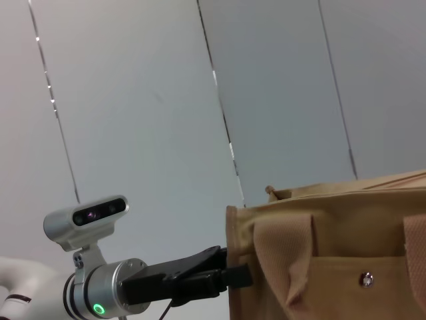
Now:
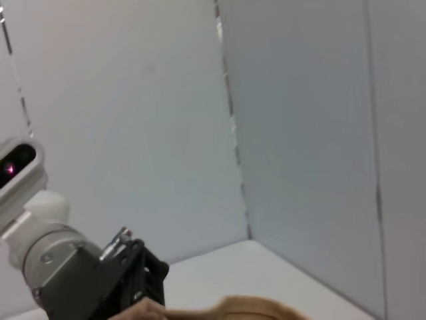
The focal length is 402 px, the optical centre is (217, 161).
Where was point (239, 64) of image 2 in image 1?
[233, 97]
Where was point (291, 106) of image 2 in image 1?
[279, 116]
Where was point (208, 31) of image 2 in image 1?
[204, 77]
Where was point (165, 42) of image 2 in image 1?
[172, 86]
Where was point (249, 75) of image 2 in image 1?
[242, 103]
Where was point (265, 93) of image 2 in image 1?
[256, 113]
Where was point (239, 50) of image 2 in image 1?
[231, 86]
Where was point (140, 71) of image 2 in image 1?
[154, 109]
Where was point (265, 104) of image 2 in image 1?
[258, 122]
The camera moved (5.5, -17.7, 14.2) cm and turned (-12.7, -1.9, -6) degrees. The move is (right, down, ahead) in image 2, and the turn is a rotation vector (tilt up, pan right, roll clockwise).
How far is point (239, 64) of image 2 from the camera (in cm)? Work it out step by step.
Match in image 1: (233, 97)
Lens distortion: small
Corrected for the turn = (233, 97) rotated by (12.7, 1.9, 6) degrees = (260, 4)
Shift in y = 4 − 64 = -60 px
Pixels from centre = 4 − 161 = -157 px
Depth = (focal length × move down − pixels from centre × move ahead) / shift = (402 × (-17.7) − (-157) × 14.2) / (-60) = (-7115.4 − (-2229.4)) / (-60) = -4886 / (-60) = 81.4 cm
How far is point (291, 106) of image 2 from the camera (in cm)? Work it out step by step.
Match in image 1: (279, 116)
Lens distortion: small
Corrected for the turn = (279, 116) rotated by (12.7, 1.9, 6) degrees = (306, 30)
Shift in y = 30 − 106 = -76 px
Pixels from centre = 30 − 161 = -131 px
Depth = (focal length × move down − pixels from centre × move ahead) / shift = (402 × (-17.7) − (-131) × 14.2) / (-76) = (-7115.4 − (-1860.2)) / (-76) = -5255.2 / (-76) = 69.1 cm
